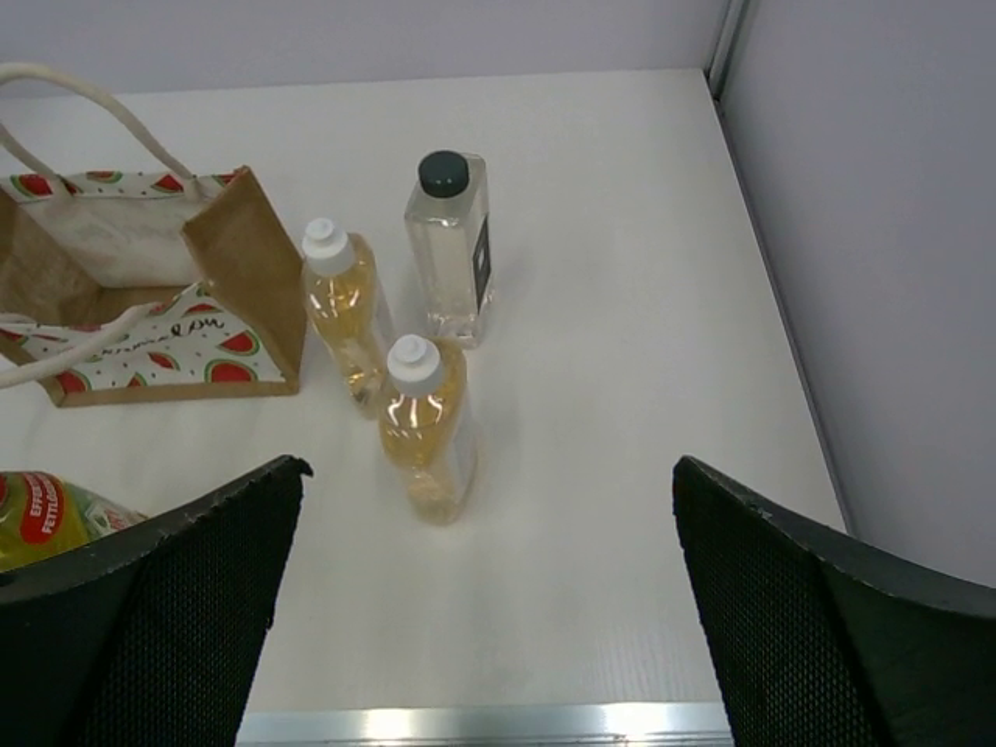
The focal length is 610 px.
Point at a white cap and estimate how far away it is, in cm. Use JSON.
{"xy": [330, 256], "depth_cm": 38.9}
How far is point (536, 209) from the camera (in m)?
0.651
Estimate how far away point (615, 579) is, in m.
0.457
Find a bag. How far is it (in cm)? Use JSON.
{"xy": [150, 287], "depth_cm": 60.1}
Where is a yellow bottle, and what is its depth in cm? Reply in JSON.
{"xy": [344, 294], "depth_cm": 40.7}
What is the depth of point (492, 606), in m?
0.452
